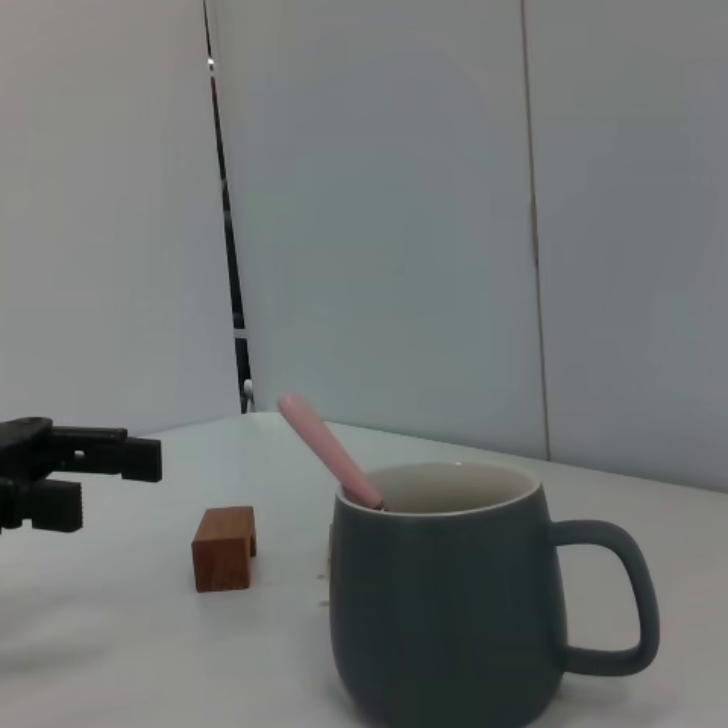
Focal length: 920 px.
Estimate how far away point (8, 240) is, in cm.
87.8
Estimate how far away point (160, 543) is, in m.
0.603
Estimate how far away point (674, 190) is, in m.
0.607
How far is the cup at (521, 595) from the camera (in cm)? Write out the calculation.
Actual span ≈ 12.0 cm
Opposite edges: (331, 595), (654, 595)
Apparent span = 654 - 331 = 323 px
Distance = focal length * actual span / apparent span = 920 * 12.0 / 323 = 34.2 cm
